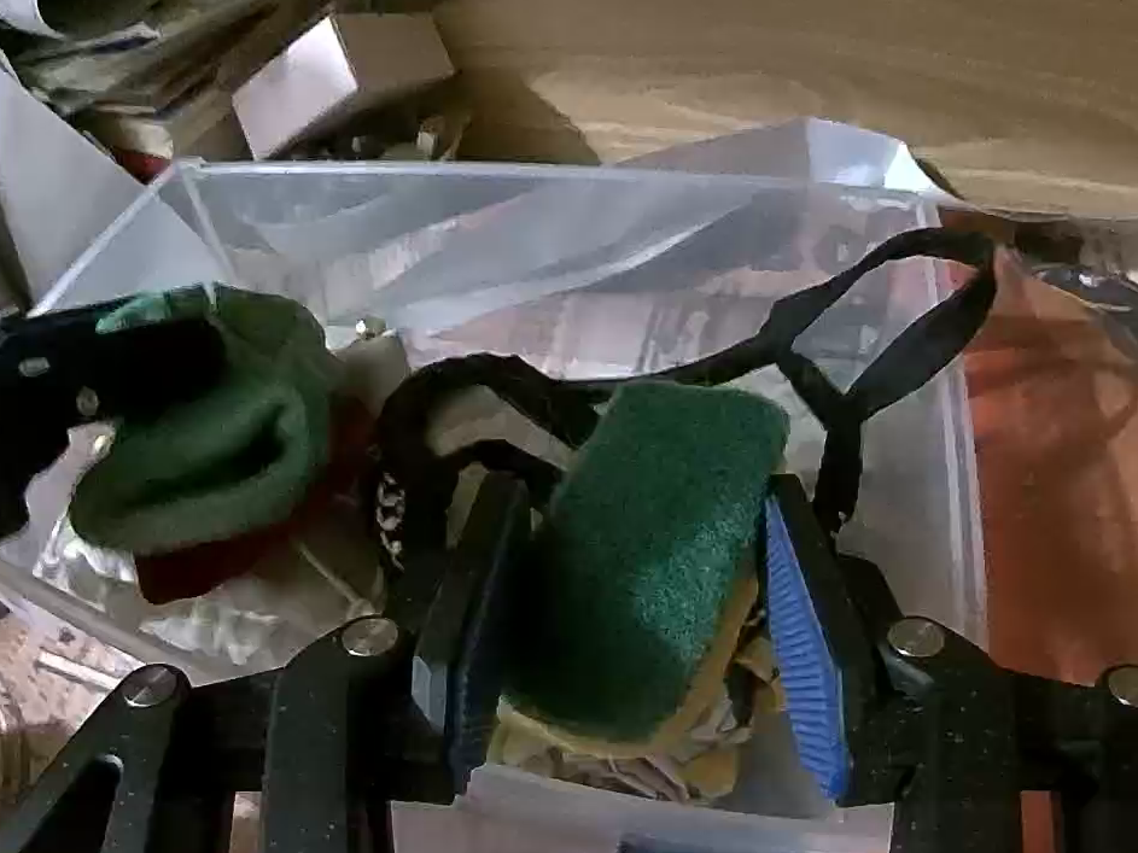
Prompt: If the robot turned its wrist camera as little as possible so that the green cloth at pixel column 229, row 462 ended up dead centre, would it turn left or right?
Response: Left.

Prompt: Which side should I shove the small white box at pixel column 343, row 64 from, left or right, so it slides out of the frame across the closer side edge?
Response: Right.

